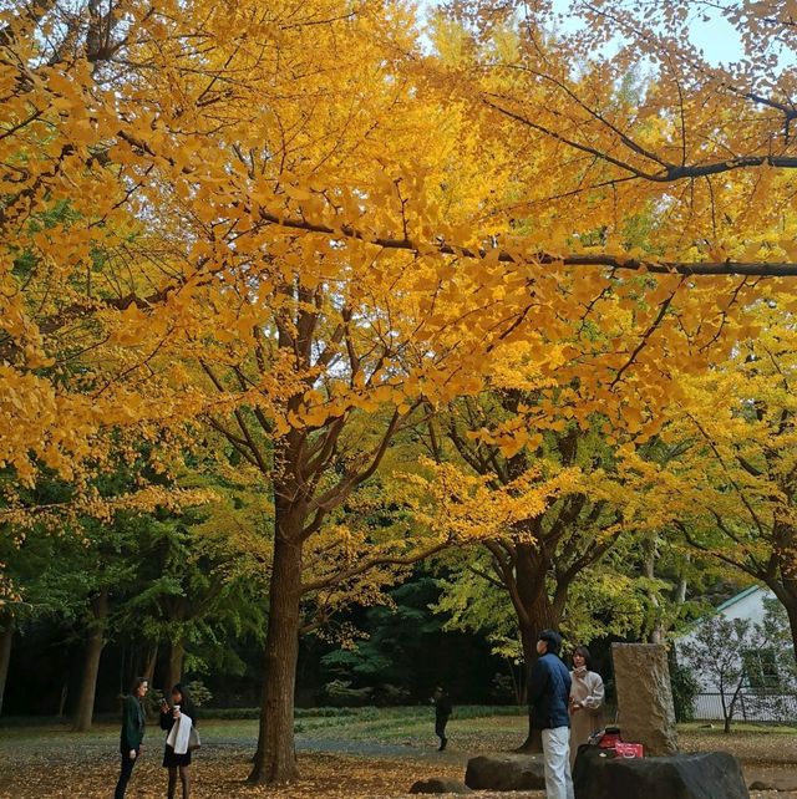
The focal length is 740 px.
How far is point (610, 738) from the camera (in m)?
6.26
